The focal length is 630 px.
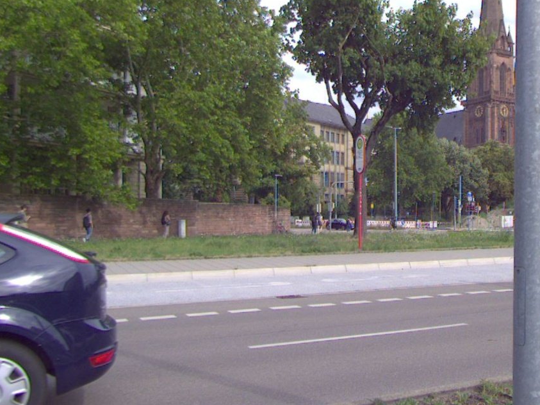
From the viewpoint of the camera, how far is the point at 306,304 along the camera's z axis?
10.4m

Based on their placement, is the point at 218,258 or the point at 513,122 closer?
the point at 513,122

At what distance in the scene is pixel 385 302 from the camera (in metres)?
10.3

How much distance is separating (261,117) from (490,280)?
2780cm

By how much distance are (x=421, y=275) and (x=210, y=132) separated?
76.3 ft

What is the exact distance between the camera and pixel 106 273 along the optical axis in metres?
4.45

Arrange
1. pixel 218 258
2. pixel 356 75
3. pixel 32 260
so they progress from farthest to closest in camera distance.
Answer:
pixel 356 75 → pixel 218 258 → pixel 32 260

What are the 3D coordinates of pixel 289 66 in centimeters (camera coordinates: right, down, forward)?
(129, -801, 3888)

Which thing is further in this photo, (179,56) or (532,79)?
(179,56)

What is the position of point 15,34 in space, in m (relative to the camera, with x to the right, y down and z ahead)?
(-9.47, -6.13, 25.69)

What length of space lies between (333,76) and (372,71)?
12.4 feet

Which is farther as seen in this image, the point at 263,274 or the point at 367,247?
the point at 367,247

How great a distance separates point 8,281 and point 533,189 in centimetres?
318

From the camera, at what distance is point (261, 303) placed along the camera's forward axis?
411 inches

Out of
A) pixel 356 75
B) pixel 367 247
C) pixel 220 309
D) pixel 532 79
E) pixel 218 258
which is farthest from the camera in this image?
pixel 356 75

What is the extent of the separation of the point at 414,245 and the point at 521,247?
17.8 metres

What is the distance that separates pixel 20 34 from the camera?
2637 centimetres

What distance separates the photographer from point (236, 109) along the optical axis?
39051mm

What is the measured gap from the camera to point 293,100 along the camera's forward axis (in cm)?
7067

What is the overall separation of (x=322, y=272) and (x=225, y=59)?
25.6m

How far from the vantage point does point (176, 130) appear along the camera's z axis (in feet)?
113

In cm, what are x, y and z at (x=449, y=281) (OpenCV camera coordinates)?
(384, 164, 1312)

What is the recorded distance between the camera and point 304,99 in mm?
72358
